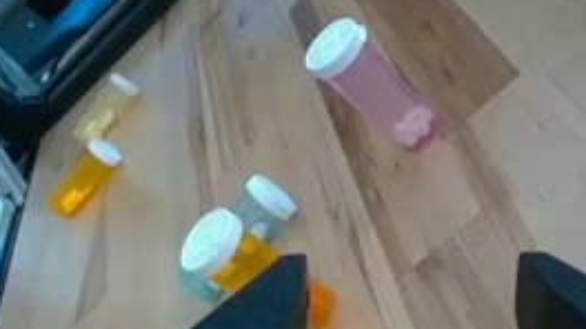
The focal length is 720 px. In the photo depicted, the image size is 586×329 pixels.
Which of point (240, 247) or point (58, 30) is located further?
point (58, 30)

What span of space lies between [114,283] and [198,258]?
0.202 meters

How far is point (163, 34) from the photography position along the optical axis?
0.684 metres

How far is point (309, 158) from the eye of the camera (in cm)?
37.3

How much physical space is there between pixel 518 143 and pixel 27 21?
0.674 meters

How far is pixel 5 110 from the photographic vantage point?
0.755 m

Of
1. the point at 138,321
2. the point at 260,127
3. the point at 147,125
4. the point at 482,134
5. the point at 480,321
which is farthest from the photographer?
the point at 147,125

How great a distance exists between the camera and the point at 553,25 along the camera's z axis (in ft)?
0.968

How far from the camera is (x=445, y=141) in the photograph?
30.3 cm

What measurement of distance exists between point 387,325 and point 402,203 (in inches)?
2.21

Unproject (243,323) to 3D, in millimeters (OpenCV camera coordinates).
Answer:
(-5, 18, 81)

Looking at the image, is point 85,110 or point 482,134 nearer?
point 482,134

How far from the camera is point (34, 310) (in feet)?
1.702

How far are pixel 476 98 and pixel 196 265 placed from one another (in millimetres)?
136

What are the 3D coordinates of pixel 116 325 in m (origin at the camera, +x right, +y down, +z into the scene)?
(-0.099, 0.091, 0.418)

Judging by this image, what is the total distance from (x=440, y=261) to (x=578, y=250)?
5.6 centimetres

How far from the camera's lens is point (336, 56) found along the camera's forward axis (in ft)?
0.934

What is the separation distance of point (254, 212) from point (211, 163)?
10.9 cm

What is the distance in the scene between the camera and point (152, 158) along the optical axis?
0.526 metres

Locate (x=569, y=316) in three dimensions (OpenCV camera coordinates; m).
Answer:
(0.033, 0.018, 0.082)

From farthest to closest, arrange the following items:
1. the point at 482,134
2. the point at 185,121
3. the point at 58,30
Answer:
1. the point at 58,30
2. the point at 185,121
3. the point at 482,134

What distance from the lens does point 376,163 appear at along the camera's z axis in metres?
0.329
